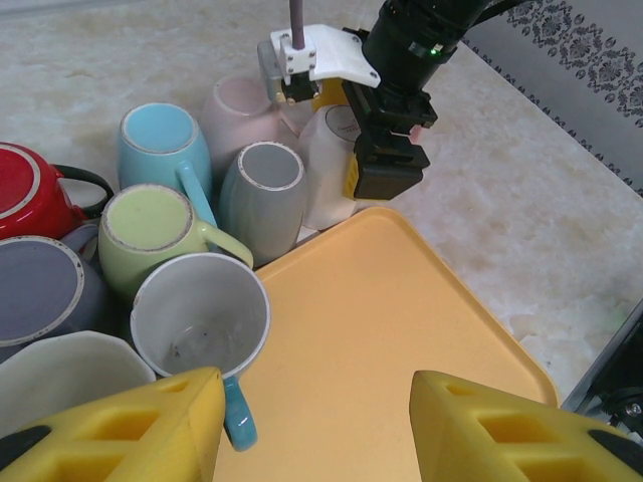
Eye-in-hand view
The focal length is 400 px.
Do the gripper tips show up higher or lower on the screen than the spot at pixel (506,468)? Higher
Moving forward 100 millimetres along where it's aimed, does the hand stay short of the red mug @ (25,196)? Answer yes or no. Yes
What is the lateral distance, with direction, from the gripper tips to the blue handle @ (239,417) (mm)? 45 to the left
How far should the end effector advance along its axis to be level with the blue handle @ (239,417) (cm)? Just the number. 9.2
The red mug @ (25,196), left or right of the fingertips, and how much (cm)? 20.2 to the left
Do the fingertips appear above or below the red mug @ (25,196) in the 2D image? Below
